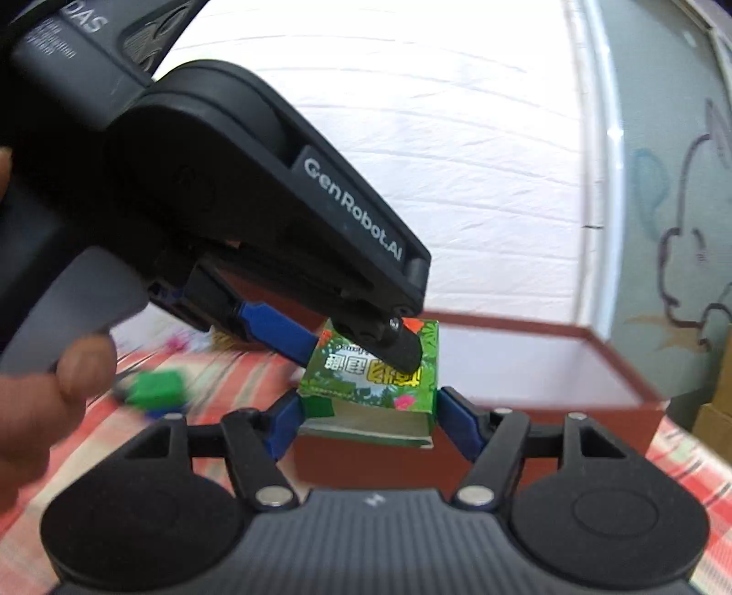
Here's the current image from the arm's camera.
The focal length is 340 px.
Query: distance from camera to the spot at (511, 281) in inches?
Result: roughly 22.2 in
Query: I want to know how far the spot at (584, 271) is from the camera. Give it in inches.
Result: roughly 22.3 in
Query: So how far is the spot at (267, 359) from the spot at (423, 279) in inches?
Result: roughly 15.7 in
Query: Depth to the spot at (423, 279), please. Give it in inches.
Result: roughly 4.1 in
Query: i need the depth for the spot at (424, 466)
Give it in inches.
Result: roughly 8.1 in
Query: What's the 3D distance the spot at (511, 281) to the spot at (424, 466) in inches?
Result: roughly 17.4 in
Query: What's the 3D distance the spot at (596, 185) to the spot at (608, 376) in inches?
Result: roughly 18.1 in
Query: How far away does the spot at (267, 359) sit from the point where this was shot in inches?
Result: roughly 18.0 in
